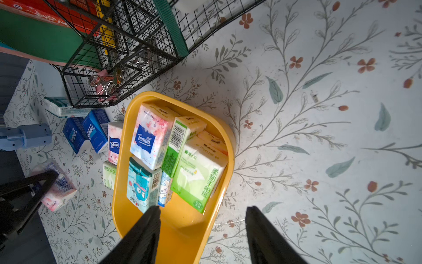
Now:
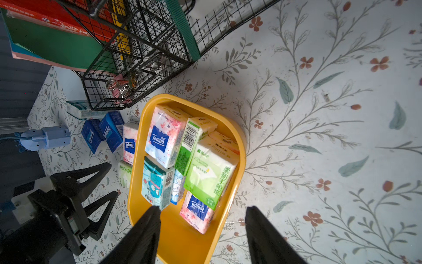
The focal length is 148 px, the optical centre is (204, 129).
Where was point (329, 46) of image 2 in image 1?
[318, 46]
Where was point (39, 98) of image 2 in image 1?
[17, 93]
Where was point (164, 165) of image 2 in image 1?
[150, 166]
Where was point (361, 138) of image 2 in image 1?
[347, 139]
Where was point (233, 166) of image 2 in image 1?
[222, 168]
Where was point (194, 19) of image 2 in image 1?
[182, 13]
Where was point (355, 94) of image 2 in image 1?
[342, 95]
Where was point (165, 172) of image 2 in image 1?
[151, 174]
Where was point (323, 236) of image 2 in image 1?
[310, 236]
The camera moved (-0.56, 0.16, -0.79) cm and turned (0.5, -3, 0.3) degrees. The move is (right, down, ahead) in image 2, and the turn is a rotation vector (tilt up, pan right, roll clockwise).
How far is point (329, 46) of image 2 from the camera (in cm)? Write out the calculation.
Same point in image 1: (318, 46)
Lens distortion: small, but non-square pixels can throw off triangulation
Depth ≈ 17.0 cm
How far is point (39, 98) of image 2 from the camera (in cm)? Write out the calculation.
Same point in image 1: (17, 93)
Lens distortion: small
With the camera's turn undone = (17, 93) rotated by (-0.5, 3, -0.3) degrees = (36, 97)
Shift in x = 36 - 39 = -3 px, too small to triangulate
Depth ≈ 57.3 cm
